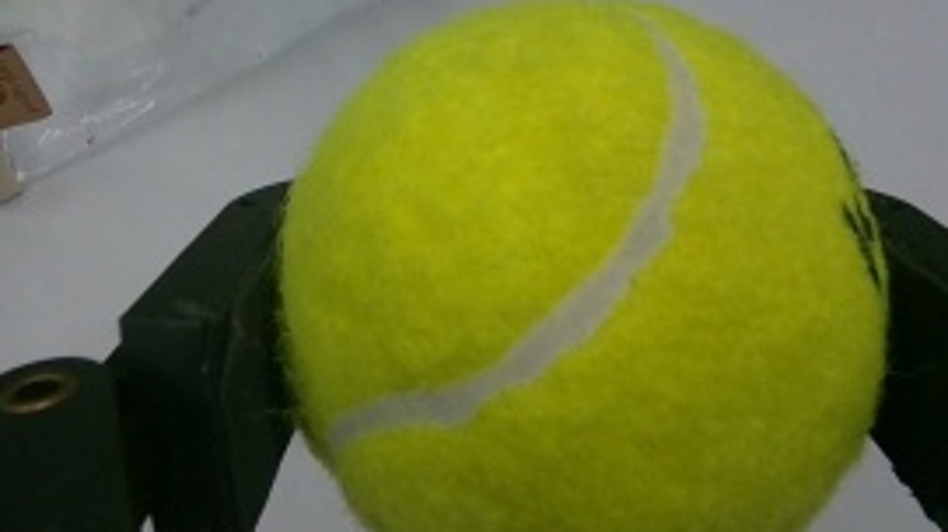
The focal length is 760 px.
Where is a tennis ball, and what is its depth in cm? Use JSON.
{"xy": [585, 267], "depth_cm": 6.1}
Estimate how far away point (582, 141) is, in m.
0.065
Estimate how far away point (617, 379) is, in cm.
6.0
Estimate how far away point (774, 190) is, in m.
0.067
